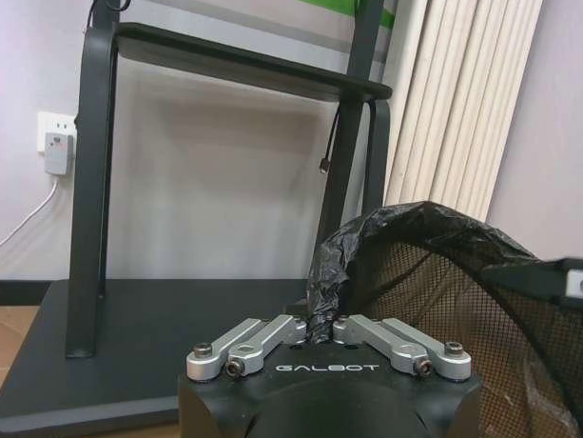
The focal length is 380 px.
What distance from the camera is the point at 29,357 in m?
0.569

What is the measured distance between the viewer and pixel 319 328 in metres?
0.183

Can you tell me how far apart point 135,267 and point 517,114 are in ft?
3.538

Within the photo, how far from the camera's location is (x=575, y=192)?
0.870 metres

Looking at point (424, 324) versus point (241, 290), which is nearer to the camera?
point (424, 324)

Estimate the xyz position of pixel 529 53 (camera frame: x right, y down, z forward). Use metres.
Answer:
(0.633, -0.439, 0.984)

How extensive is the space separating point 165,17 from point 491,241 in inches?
32.10

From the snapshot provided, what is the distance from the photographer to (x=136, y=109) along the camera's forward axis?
2.724 feet

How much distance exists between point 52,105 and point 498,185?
1.127m

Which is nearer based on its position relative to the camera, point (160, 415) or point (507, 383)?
point (507, 383)

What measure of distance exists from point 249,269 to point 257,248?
65mm

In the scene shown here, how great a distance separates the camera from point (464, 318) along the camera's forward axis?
0.917ft

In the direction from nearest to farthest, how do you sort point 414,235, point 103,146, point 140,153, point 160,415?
point 414,235 → point 160,415 → point 103,146 → point 140,153

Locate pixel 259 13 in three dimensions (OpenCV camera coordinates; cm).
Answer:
(-7.4, -47.1, 86.3)

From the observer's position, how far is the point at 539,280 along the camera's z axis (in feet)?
0.857

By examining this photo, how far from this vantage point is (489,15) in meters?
0.886

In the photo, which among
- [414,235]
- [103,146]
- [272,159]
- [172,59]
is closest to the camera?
[414,235]

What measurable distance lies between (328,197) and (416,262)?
65.6 cm

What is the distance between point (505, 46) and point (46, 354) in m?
1.168

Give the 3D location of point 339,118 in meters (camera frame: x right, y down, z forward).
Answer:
(0.113, -0.238, 0.888)

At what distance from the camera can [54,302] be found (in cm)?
72.7

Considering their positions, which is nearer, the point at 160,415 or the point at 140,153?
the point at 160,415

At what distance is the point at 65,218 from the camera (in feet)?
2.769
